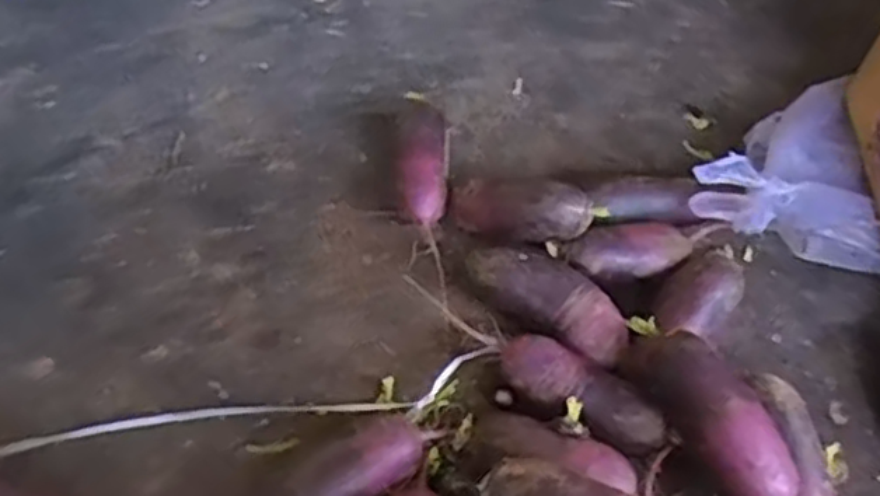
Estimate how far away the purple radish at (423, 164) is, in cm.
86.5
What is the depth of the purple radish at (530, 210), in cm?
79.8
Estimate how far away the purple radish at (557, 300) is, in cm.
78.4
